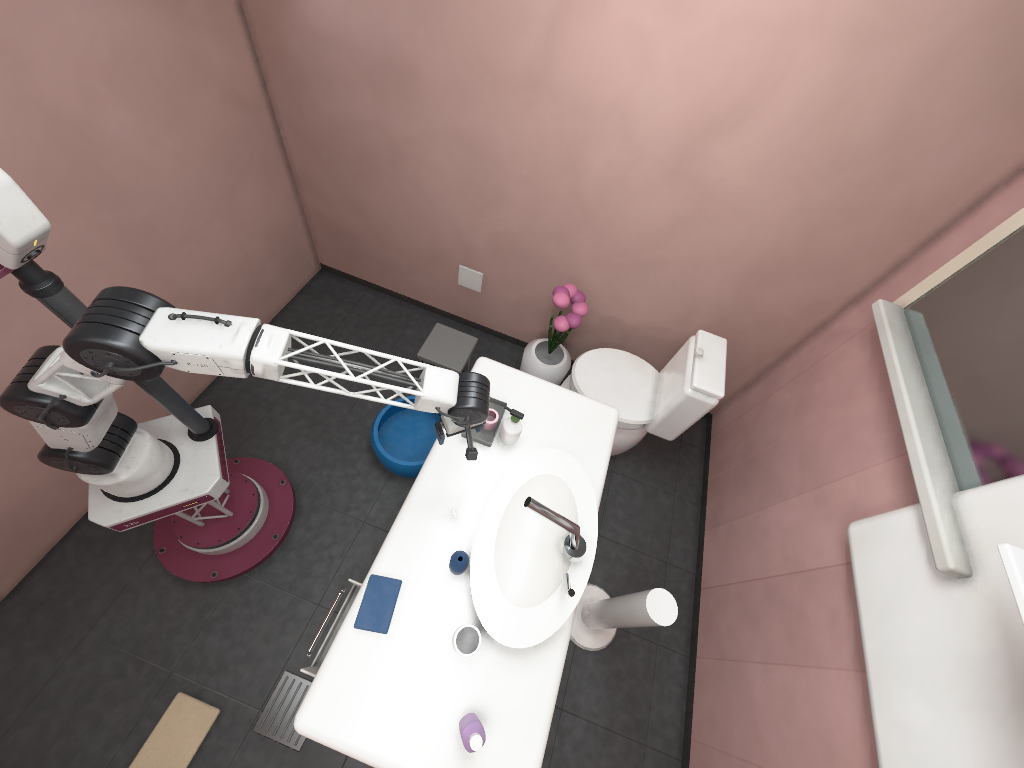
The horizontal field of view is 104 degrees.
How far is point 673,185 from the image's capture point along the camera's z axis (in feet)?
5.259

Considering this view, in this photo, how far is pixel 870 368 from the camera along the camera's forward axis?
1.507 m

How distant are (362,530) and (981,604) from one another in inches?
81.24

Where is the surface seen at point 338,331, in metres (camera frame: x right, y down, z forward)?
(-1.094, -0.331, 2.530)

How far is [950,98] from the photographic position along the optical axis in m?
1.170

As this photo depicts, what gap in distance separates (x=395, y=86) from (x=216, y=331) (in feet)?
4.886

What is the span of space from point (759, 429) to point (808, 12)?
1.625 metres

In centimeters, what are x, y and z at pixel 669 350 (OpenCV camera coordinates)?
(90.1, -19.2, 229.4)

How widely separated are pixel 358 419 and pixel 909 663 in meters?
2.267

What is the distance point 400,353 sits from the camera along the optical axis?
8.267 ft

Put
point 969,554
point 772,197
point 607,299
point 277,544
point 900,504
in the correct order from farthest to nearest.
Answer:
point 607,299 → point 277,544 → point 772,197 → point 900,504 → point 969,554

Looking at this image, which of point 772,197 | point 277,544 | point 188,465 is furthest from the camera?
point 277,544

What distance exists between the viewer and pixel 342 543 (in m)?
1.903

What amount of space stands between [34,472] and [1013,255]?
3.319 meters

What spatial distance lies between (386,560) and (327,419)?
1301mm

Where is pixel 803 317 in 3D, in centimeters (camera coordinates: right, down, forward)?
(135.2, -30.8, 186.1)

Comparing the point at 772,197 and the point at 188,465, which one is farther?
the point at 772,197

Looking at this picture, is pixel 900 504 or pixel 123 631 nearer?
pixel 900 504

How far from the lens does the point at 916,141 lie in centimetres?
126.6

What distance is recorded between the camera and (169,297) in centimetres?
179.4

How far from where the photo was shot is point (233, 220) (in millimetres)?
1962

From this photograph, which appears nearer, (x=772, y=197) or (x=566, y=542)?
(x=566, y=542)

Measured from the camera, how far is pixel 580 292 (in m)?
2.053
